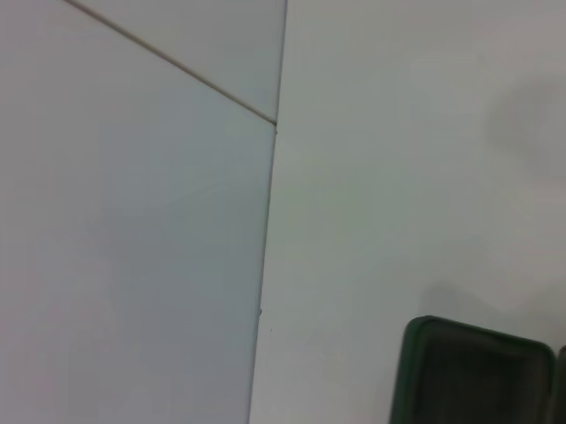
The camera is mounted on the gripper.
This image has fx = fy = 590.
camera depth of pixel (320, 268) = 366 millimetres
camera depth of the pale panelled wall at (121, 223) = 323 millimetres
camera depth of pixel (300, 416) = 344 millimetres
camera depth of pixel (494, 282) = 290 millimetres
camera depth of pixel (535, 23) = 319 millimetres
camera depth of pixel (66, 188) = 302 millimetres
